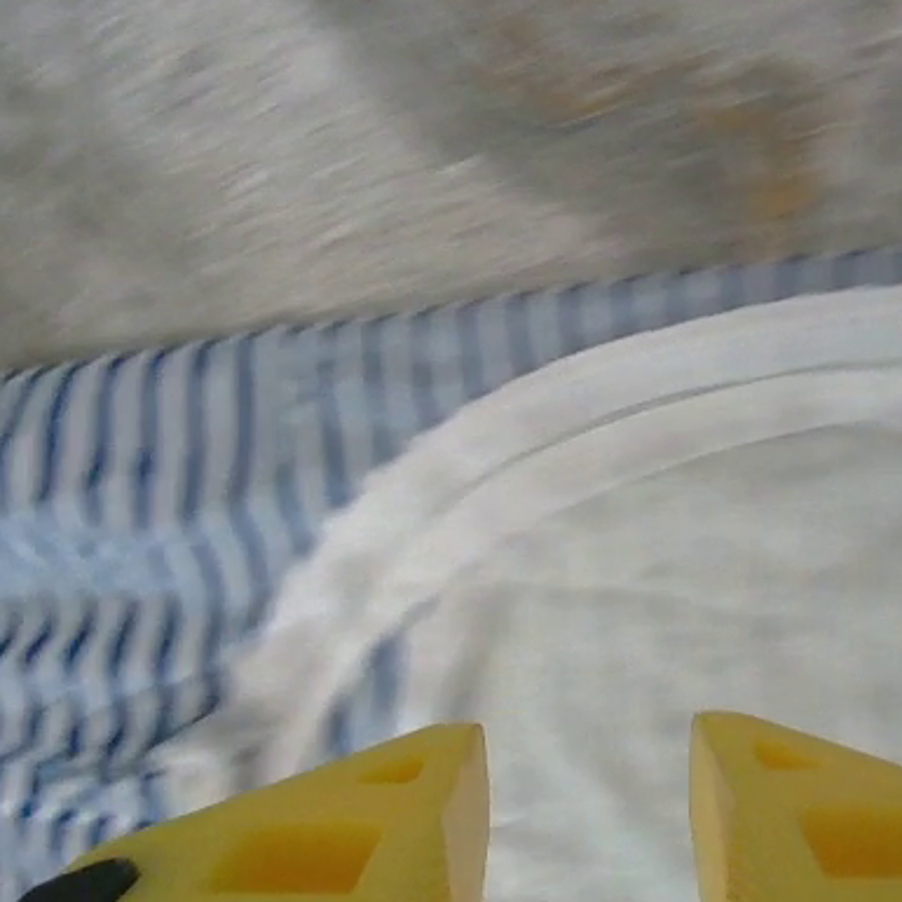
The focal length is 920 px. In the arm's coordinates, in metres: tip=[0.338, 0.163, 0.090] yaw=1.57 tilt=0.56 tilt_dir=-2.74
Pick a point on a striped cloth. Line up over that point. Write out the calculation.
Striped cloth: pixel (64, 542)
Spot straight below the gripper: (684, 638)
Error right in the picture ≈ -0.132 m
Error up in the picture ≈ 0.017 m
Picture right, in the arm's axes = (cos(yaw), sin(yaw)) = (cos(1.57), sin(1.57)) = (0.001, 1.000)
Picture up, in the arm's axes = (-sin(yaw), cos(yaw)) = (-1.000, 0.001)
Move = error right · picture right + error up · picture up = -0.132 · (0.001, 1.000) + 0.017 · (-1.000, 0.001) = (-0.017, -0.132) m
Goal = tip + move = (0.338, 0.163) + (-0.017, -0.132) = (0.321, 0.031) m
Length of the move = √((-0.017)² + (-0.132)²) = 0.133 m
Already lined up (within 0.02 m)? 0.133 ≥ 0.02, so no
